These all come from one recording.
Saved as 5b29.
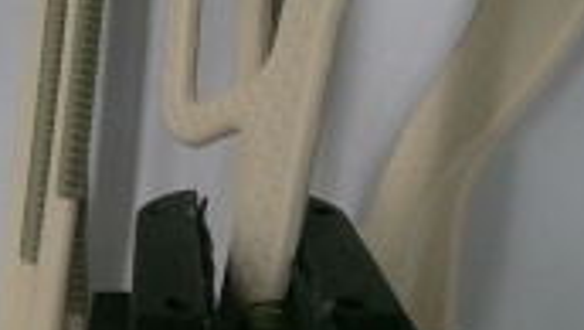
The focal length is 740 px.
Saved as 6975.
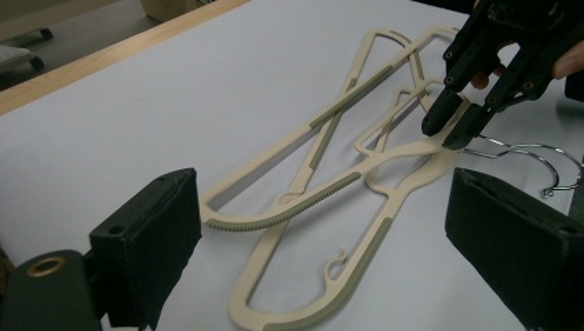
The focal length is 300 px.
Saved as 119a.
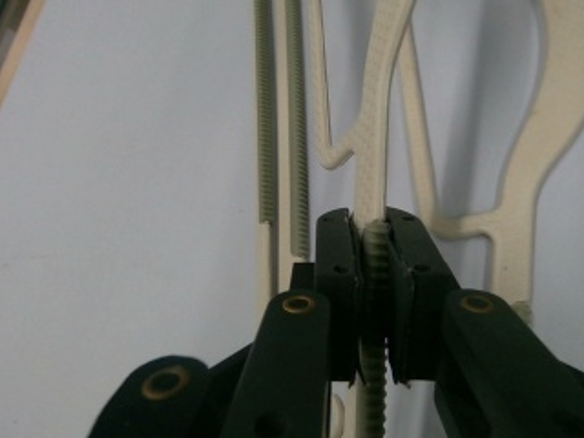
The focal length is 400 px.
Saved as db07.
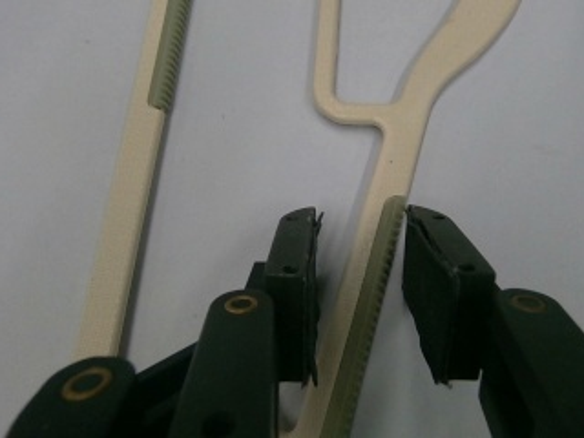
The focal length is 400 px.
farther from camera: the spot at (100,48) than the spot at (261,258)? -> yes
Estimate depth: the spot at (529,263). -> 4.1 inches
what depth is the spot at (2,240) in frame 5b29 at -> 6.8 inches
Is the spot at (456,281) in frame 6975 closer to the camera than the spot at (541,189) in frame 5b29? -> no
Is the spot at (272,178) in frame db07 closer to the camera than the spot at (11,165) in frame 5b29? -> yes
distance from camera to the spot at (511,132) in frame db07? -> 4.4 inches
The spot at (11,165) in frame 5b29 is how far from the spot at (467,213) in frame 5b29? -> 4.0 inches
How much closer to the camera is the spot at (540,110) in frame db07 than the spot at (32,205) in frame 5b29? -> 2.0 inches
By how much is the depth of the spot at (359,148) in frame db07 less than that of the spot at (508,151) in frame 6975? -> 6.2 inches
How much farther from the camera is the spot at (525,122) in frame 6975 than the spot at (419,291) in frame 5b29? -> 7.2 inches
